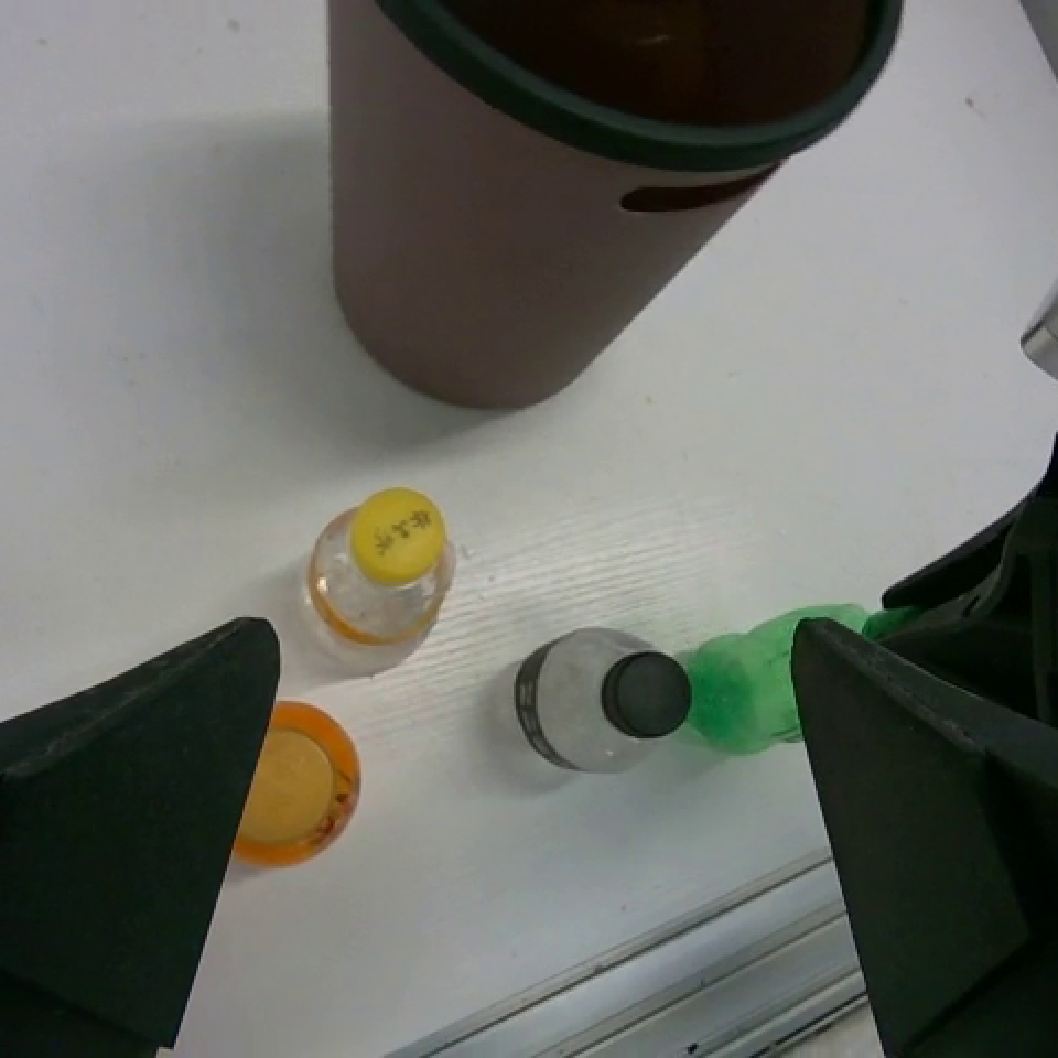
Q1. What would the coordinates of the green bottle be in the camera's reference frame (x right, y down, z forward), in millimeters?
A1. [80, 79, 389]

